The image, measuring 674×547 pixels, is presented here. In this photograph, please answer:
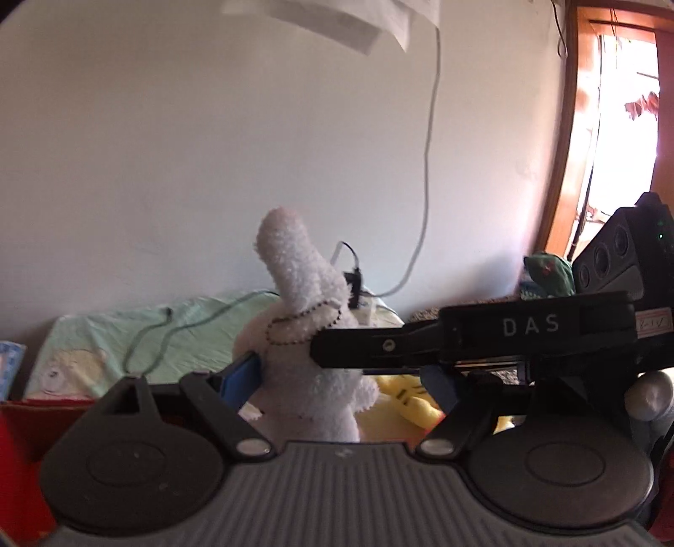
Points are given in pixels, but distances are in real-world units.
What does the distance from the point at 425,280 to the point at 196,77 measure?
0.821m

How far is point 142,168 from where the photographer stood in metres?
0.470

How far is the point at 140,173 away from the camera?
471 mm

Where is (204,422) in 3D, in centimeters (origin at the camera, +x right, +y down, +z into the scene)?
(-3.7, 3.6, 6.8)

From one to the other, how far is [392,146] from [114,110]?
2.033ft

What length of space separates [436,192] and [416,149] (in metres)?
0.143

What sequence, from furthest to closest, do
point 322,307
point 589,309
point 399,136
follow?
point 399,136 > point 322,307 > point 589,309

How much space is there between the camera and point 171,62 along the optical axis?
40.1cm

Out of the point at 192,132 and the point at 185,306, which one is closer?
the point at 192,132

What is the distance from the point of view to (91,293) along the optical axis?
1.643 ft

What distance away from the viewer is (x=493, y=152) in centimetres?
86.3

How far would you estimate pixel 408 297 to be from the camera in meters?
0.949

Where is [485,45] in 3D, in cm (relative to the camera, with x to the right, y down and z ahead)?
(40.2, -68.9, 66.5)

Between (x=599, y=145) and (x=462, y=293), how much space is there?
1.005m

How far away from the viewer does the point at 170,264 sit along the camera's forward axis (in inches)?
22.76

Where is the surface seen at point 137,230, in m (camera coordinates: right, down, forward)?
(-0.418, -0.097, 0.513)

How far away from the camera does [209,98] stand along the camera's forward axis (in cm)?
47.2

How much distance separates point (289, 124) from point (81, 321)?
60.3 cm

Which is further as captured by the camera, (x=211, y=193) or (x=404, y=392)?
(x=211, y=193)

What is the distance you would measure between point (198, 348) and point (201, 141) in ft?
1.255

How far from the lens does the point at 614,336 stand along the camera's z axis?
8.4 centimetres

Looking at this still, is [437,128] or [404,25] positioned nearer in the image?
[404,25]

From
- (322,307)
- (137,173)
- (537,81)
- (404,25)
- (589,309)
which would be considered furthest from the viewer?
(537,81)
